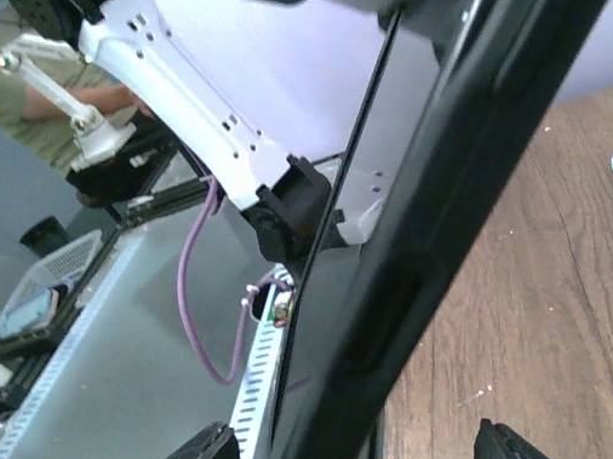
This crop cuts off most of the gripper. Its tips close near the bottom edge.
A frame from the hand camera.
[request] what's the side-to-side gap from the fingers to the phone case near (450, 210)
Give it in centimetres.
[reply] right 1.0 centimeters
